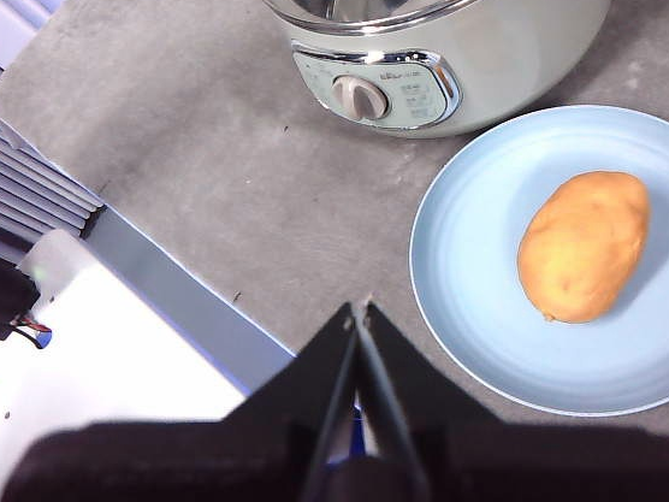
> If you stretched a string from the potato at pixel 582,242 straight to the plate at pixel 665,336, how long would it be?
3.1 inches
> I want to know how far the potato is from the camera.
11.5 inches
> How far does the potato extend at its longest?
3.6 inches
